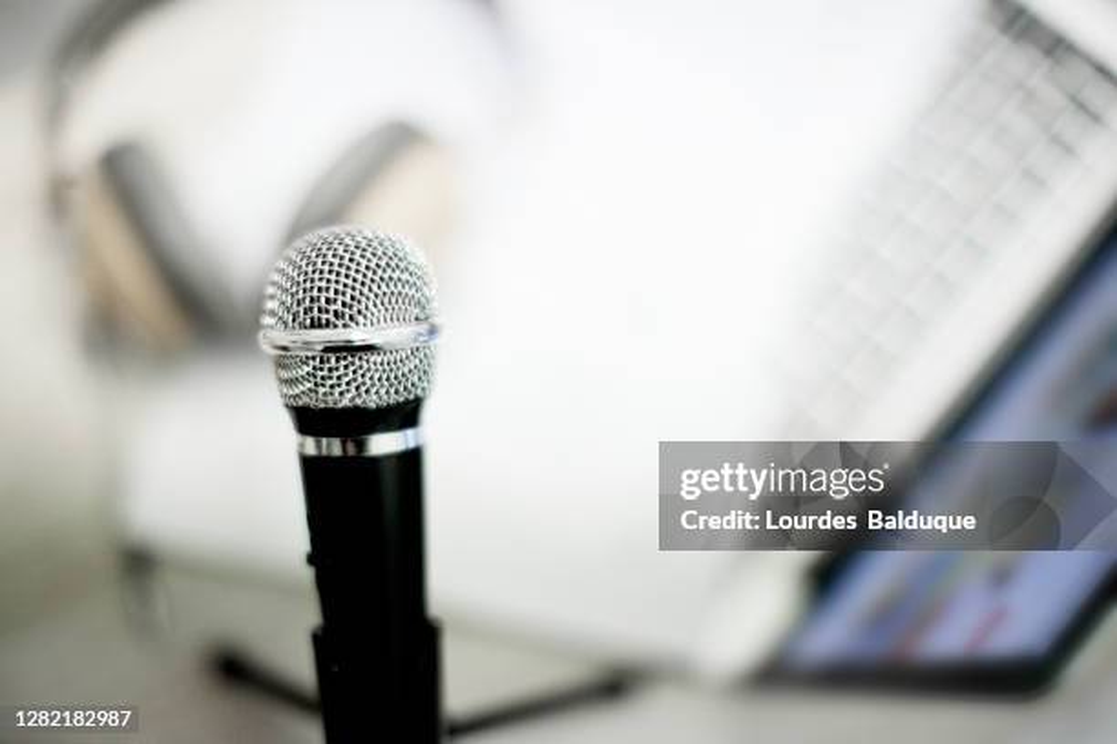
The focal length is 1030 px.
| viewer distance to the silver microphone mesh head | 257 mm |
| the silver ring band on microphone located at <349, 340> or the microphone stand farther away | The microphone stand |
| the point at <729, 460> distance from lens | 424 mm |
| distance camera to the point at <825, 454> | 412 mm |
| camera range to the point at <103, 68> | 463 mm |
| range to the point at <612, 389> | 442 mm |
